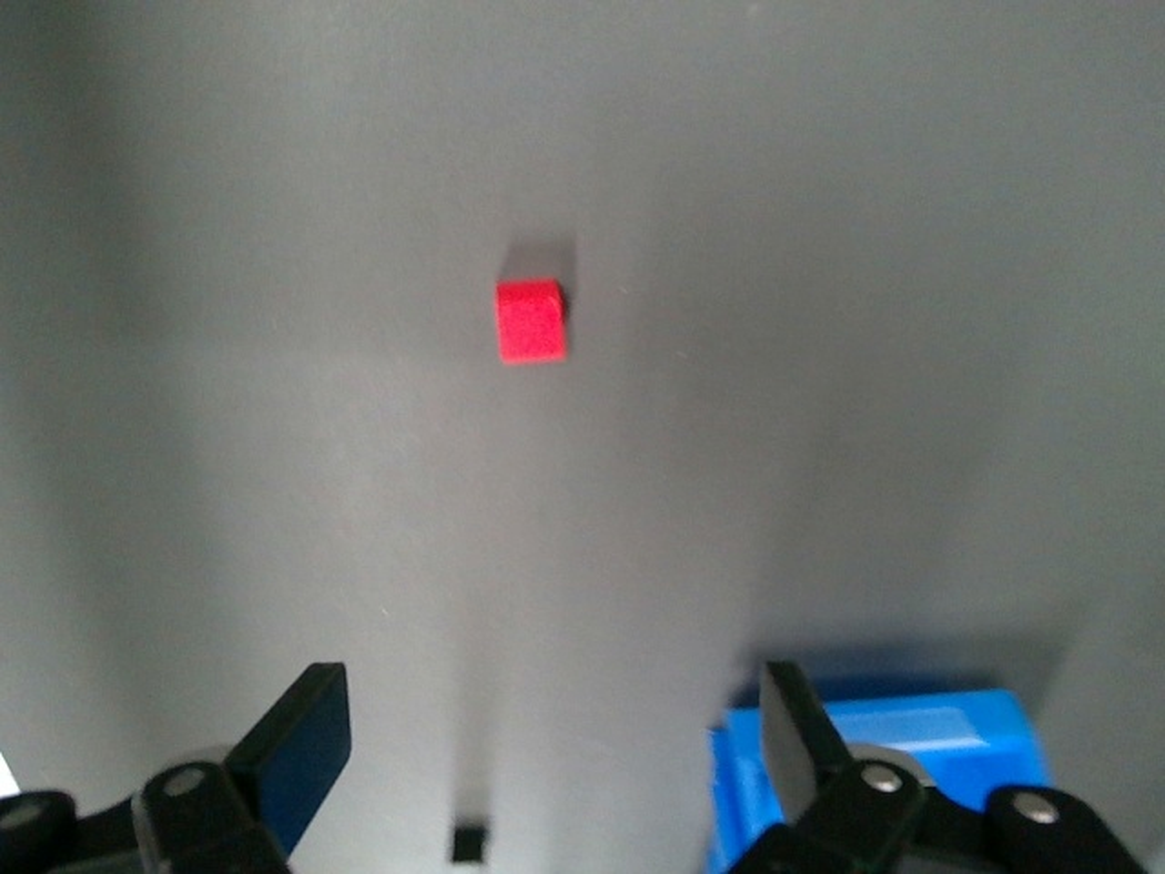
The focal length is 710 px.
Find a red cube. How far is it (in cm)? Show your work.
Position in the image: (532, 314)
Edge pixels: (528, 278), (533, 364)
Size in the image = √((533 − 528)² + (364 − 278)²) = 86 px
Actual size ≈ 4.9 cm
Depth = focal length × actual size / size in the image = 710 × 4.9 / 86 = 40.5 cm
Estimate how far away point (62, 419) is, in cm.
42.2
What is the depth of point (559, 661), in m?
0.568
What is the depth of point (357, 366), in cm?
42.5
